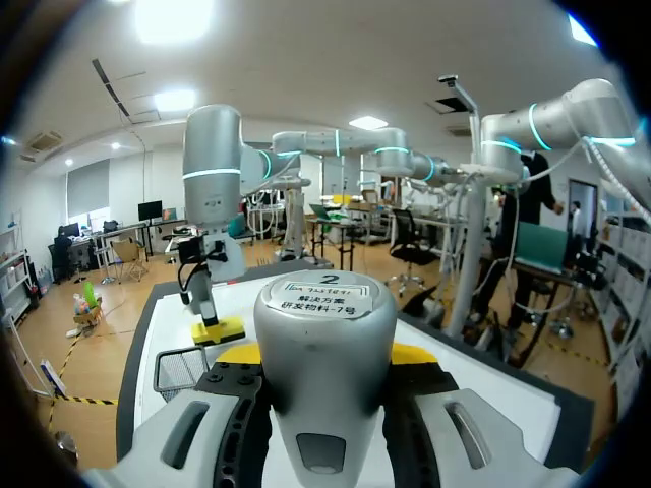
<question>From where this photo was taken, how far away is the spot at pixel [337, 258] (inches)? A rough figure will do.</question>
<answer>The camera is 139 inches from the spot at pixel [337, 258].</answer>
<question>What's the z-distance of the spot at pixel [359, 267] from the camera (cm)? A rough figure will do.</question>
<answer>Close to 318 centimeters.</answer>
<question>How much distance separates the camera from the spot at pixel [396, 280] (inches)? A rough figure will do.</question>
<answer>Roughly 102 inches.</answer>
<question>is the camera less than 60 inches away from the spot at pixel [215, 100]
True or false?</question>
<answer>False</answer>
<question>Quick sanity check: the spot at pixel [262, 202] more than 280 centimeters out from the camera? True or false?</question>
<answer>True</answer>
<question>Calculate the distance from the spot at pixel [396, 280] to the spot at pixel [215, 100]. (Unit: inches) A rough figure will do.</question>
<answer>146 inches or so.</answer>
